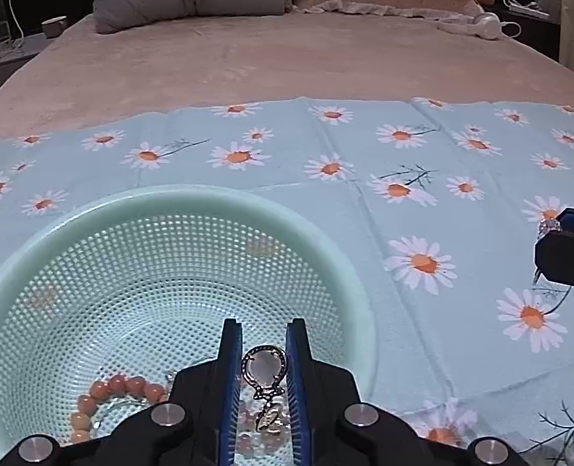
If you stretched a string from pixel 110,121 straight to pixel 76,256, how long would it be? Use millimeters. Format: JSON
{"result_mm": 382}
Do you have the daisy-print cloth in sight? Format: JSON
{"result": true}
